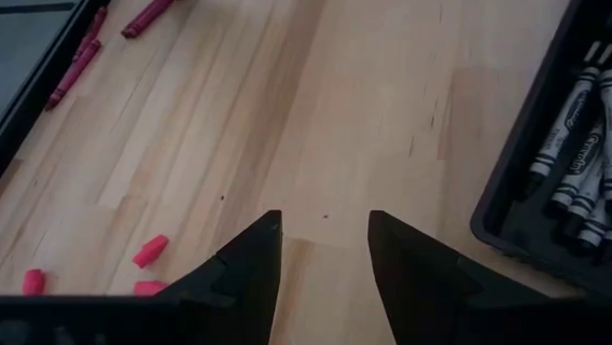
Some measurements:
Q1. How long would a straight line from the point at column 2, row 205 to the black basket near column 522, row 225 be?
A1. about 408 mm

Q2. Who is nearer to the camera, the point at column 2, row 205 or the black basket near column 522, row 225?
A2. the black basket near column 522, row 225

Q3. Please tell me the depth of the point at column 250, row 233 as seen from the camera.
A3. about 88 mm

